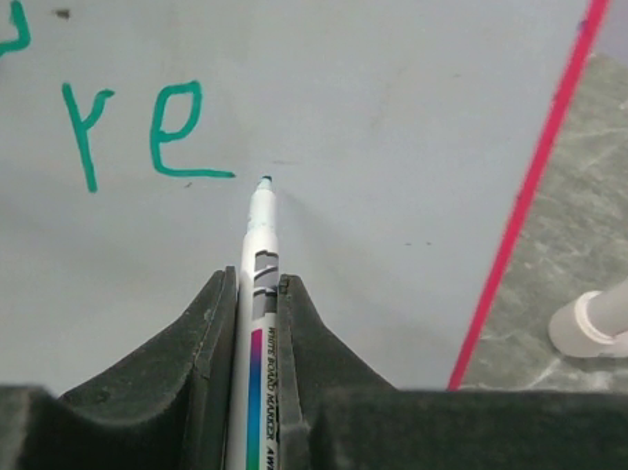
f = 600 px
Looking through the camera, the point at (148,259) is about 22.3 cm away.
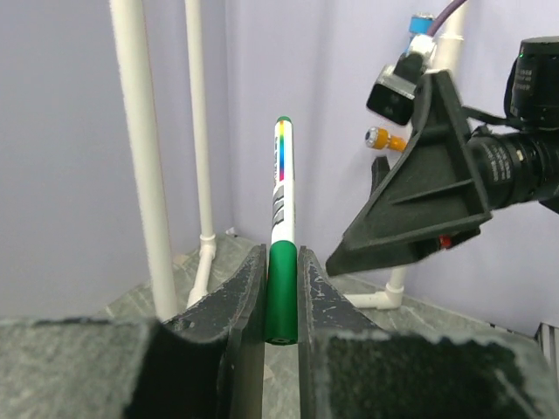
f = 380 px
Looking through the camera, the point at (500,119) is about 27.9 cm away.
